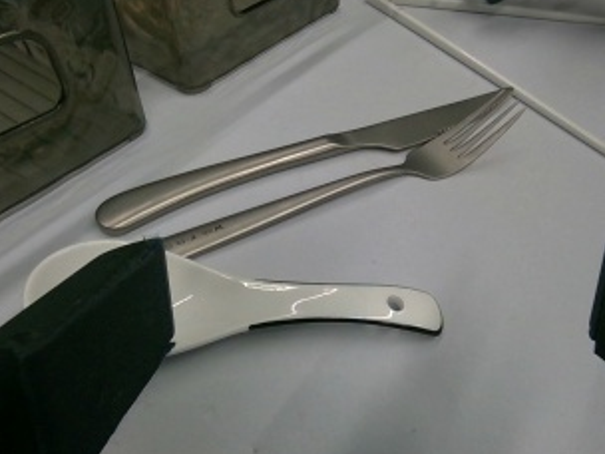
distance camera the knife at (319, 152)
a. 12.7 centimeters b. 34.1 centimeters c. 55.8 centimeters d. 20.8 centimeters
d
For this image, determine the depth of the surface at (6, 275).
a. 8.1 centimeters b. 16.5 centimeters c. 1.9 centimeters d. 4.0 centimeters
b
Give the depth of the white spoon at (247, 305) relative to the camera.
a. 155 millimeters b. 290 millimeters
a
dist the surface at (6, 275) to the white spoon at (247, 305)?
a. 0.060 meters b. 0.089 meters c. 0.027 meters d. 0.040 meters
b
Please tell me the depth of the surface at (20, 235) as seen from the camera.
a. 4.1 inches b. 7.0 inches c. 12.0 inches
b
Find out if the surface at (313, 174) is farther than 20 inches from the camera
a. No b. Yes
a
